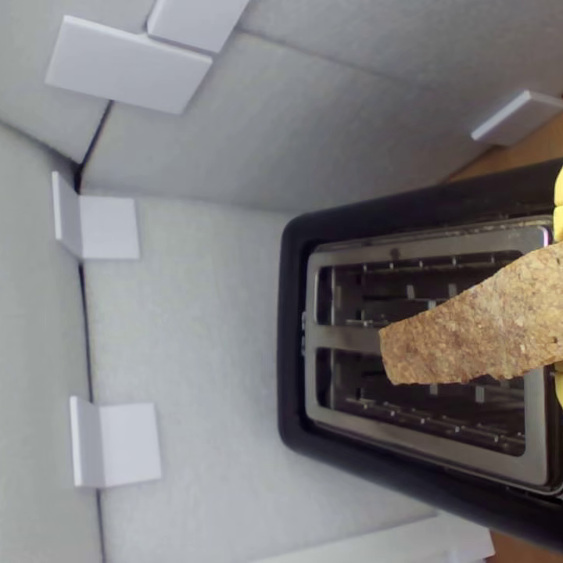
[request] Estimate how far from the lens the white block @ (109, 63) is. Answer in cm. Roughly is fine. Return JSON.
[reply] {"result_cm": 46}
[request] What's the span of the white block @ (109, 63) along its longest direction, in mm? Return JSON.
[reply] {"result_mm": 120}
